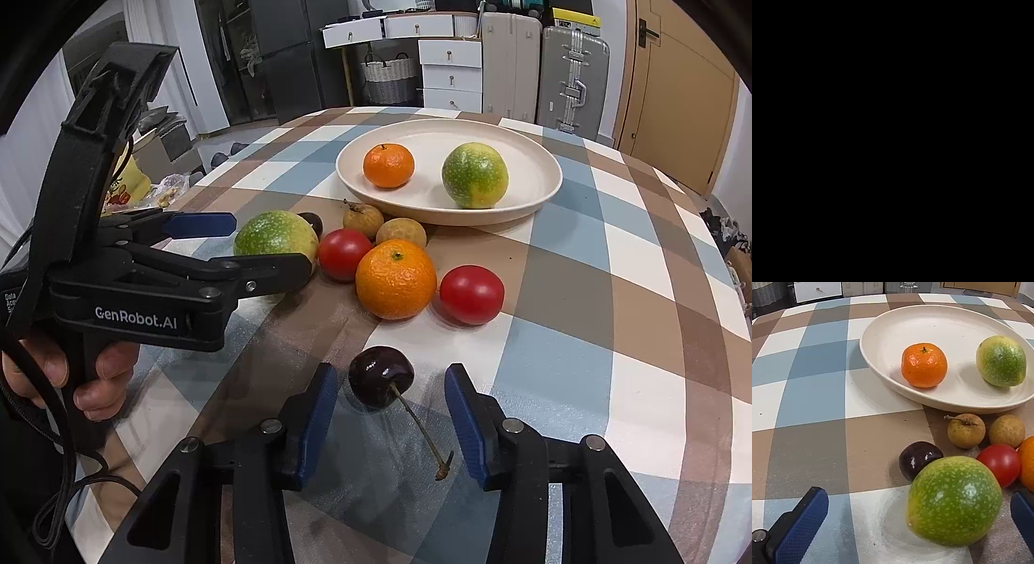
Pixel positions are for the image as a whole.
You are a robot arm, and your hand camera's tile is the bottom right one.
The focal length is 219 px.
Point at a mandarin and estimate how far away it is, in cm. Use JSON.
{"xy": [924, 365], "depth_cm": 20.6}
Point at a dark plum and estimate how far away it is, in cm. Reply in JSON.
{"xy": [920, 458], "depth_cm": 15.3}
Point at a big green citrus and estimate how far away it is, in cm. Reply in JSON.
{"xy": [953, 500], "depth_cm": 10.6}
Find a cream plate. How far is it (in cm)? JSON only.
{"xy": [889, 321], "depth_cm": 28.7}
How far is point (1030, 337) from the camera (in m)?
0.351
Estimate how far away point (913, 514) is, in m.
0.111
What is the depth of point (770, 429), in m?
0.184
